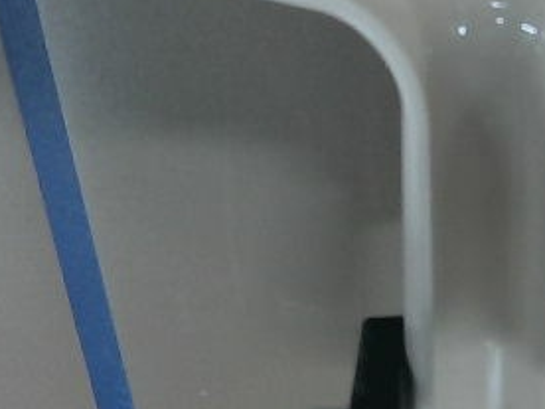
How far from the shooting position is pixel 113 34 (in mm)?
211

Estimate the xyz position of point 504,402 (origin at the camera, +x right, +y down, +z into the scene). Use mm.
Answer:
(38, 33, 153)

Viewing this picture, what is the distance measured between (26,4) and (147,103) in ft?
0.108

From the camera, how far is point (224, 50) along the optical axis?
8.17 inches

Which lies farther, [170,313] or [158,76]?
[170,313]

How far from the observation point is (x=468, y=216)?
0.496 ft

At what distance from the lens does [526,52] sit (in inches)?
5.76

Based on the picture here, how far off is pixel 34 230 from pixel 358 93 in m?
0.086

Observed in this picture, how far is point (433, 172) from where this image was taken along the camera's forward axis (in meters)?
0.149

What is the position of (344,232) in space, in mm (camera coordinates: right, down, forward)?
(17, 7, 221)

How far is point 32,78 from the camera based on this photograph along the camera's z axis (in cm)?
21.8

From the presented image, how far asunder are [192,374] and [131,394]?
18 mm

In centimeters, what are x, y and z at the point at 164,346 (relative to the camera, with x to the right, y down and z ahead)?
(-2.6, 3.5, 24.3)

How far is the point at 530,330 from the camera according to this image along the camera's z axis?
0.492 feet

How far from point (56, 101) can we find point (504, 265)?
0.115m

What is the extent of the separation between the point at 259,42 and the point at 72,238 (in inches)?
2.69

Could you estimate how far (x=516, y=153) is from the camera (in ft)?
0.489

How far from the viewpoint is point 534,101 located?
14.7 centimetres

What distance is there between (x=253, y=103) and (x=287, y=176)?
0.019 meters

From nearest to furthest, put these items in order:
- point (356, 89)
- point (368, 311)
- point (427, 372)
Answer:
point (427, 372)
point (356, 89)
point (368, 311)

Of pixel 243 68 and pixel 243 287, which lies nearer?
pixel 243 68

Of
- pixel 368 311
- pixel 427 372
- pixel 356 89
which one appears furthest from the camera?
pixel 368 311
